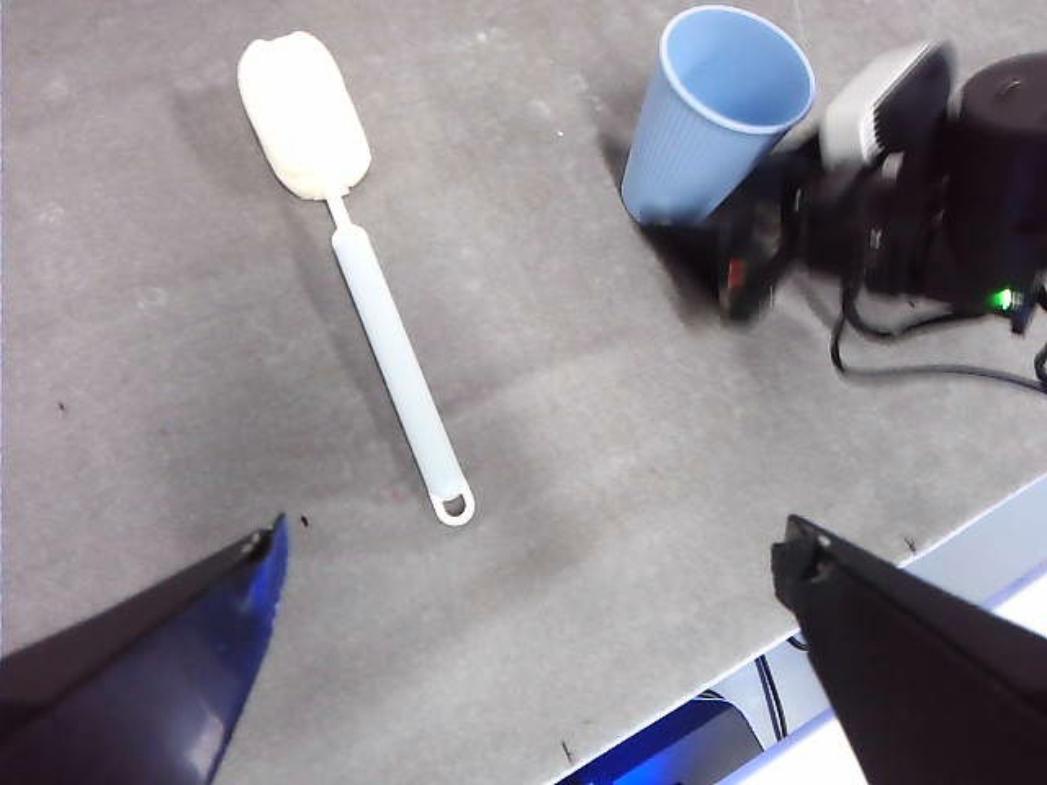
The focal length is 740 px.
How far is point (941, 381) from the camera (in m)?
0.46
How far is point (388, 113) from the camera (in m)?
0.46
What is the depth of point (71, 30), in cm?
43.3
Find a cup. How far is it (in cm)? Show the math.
Location: (712, 121)
Endpoints: (643, 103), (779, 141)
Size in the image = sqrt((779 - 643)^2 + (141 - 103)^2) = 141 px
True size: about 7.2 cm
Distance from the camera = focal length * true size / size in the image = 740 * 7.2 / 141 = 37.8 cm
